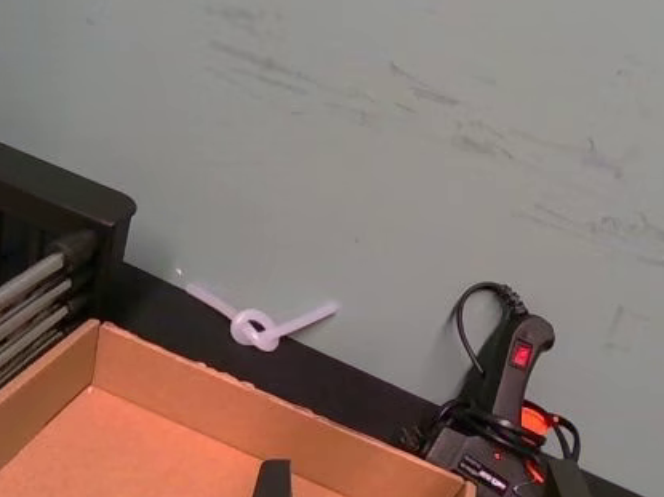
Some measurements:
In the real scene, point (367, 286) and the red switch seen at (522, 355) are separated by 0.102 m, point to point.
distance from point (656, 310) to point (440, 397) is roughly 0.140 m
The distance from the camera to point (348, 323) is 0.392 m.
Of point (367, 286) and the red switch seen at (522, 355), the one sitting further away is point (367, 286).
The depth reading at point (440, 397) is 0.389 m.
